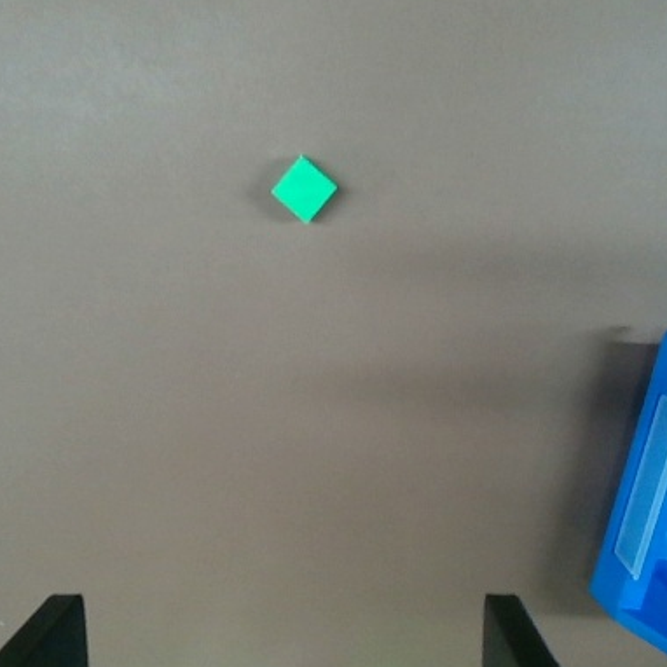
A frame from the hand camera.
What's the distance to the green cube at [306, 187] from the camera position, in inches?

The camera is 18.9 in from the green cube at [306, 187].

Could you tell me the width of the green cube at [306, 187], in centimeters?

My estimate is 3.4 cm.

